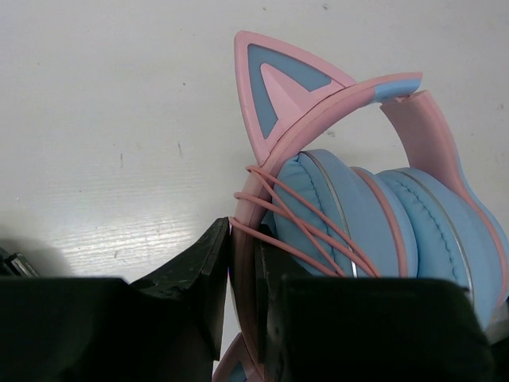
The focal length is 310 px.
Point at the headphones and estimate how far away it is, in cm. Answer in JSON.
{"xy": [414, 220], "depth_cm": 12.7}
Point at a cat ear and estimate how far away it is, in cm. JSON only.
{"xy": [283, 81], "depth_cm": 12.8}
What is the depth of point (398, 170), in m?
0.148
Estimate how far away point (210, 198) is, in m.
0.352
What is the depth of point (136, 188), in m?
0.341
